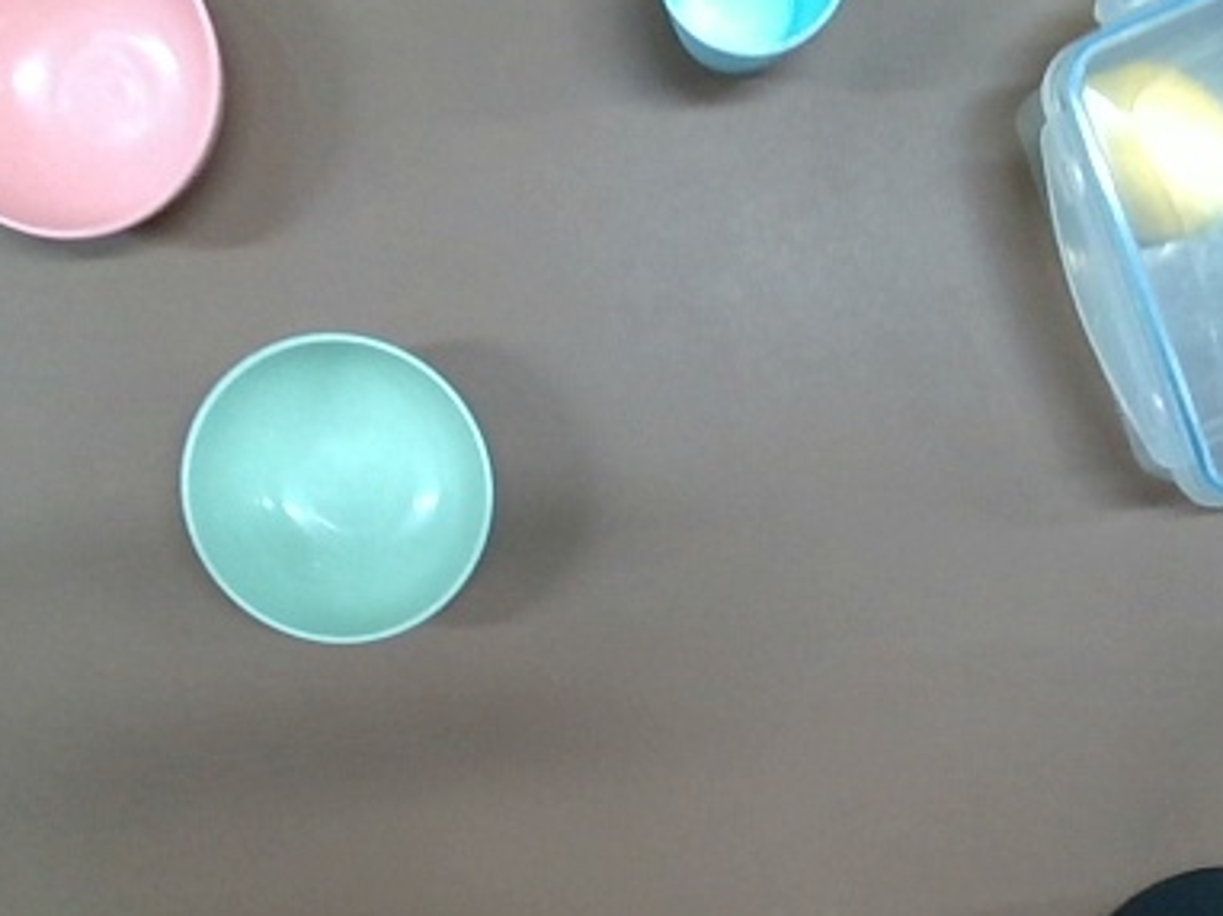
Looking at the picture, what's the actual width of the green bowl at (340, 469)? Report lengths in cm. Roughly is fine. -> around 14 centimeters
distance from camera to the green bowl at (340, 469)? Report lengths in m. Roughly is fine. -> around 0.58 meters
